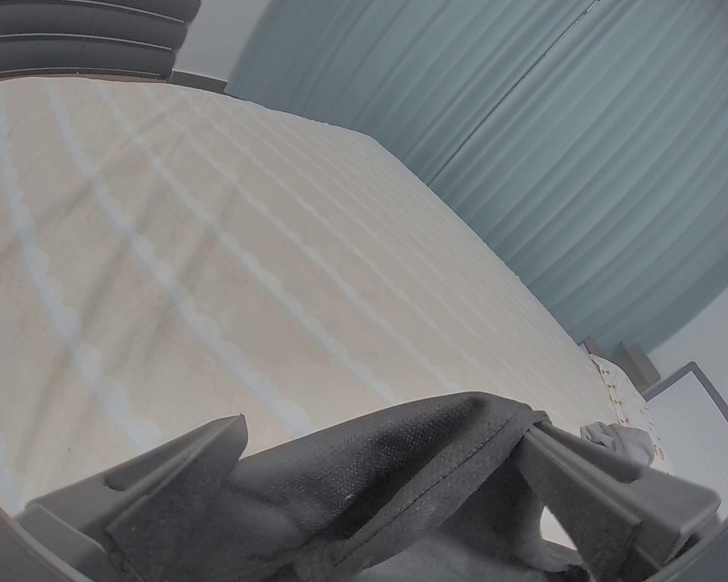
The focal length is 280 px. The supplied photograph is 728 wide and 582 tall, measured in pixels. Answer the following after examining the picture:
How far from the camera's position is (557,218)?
47.24 inches

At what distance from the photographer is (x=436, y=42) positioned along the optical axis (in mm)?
1087

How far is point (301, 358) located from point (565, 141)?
1.529 metres

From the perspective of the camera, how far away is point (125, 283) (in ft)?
0.511

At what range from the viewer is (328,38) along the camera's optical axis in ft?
4.173

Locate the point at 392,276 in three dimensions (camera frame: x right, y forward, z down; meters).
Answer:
(0.040, 0.389, -0.021)

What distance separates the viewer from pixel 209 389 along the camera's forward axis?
154 millimetres

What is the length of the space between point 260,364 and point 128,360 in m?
0.086

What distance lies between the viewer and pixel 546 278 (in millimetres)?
1332

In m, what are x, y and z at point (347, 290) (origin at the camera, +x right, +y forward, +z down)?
(-0.018, 0.304, -0.001)

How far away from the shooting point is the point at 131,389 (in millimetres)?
124

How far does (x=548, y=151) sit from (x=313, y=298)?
56.52 inches

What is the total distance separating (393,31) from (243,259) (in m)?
1.650

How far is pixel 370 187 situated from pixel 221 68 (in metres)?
1.886

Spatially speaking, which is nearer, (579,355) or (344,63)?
(579,355)

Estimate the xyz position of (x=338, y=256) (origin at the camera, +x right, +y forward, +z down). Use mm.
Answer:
(-31, 339, -42)

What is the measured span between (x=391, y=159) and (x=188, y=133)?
85.6cm

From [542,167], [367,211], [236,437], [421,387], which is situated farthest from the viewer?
[542,167]

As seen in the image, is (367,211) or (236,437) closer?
(236,437)

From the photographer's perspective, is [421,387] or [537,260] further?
[537,260]

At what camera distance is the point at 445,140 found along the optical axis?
128.1 cm

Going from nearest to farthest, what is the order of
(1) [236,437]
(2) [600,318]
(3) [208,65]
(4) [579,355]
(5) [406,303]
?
1. (1) [236,437]
2. (5) [406,303]
3. (4) [579,355]
4. (2) [600,318]
5. (3) [208,65]

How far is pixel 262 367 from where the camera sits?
0.616 feet
